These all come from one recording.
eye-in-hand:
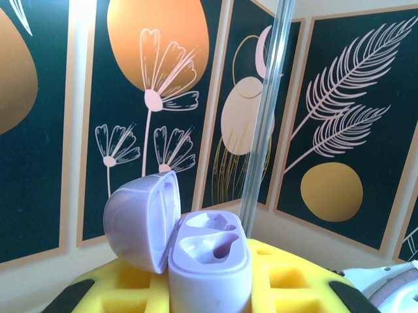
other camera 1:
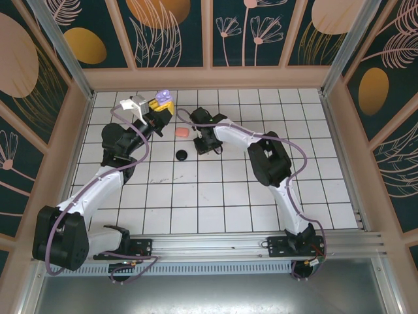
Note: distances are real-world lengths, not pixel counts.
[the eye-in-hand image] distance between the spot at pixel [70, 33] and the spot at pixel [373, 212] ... 31.7 inches
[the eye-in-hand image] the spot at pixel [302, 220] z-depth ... 32.5 inches
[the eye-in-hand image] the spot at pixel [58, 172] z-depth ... 17.9 inches
